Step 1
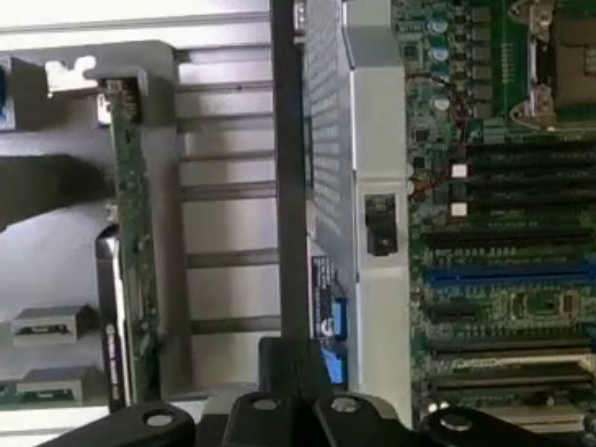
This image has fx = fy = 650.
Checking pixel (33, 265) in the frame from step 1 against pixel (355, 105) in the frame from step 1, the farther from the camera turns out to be pixel (33, 265) in the frame from step 1.
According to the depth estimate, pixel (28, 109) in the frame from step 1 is 0.33 metres from the camera.
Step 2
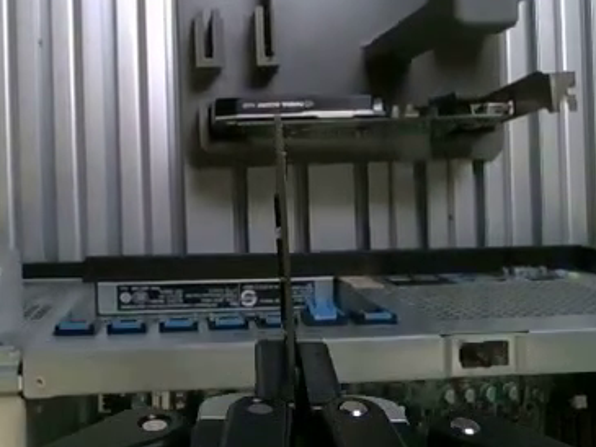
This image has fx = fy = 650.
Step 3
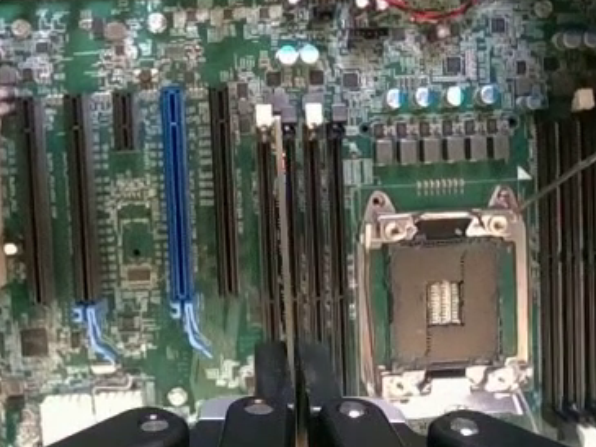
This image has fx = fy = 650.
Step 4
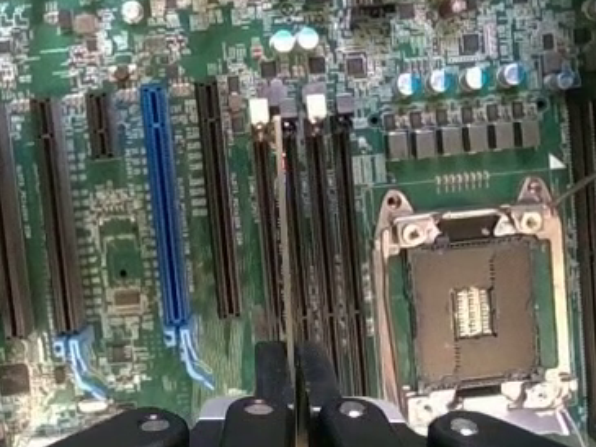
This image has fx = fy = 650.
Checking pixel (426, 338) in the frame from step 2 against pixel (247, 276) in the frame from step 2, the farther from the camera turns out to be pixel (247, 276) in the frame from step 2.
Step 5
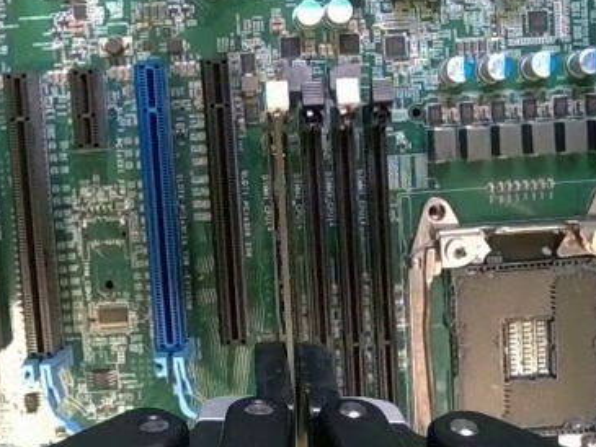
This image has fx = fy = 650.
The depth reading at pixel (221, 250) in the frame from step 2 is 0.41 metres.
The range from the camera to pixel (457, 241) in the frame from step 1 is 0.37 metres.
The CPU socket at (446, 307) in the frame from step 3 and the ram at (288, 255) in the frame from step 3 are 0.08 metres apart.
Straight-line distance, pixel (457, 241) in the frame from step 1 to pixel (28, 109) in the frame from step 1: 0.25 metres.
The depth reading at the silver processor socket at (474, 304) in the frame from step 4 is 0.27 metres.
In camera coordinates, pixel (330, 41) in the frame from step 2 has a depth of 0.40 metres.
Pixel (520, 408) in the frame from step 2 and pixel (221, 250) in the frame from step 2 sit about 0.22 metres from each other.
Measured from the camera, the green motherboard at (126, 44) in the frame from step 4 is 0.24 metres away.
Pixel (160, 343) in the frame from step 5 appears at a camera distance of 0.20 metres.
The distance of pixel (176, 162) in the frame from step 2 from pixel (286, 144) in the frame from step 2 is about 0.07 metres.
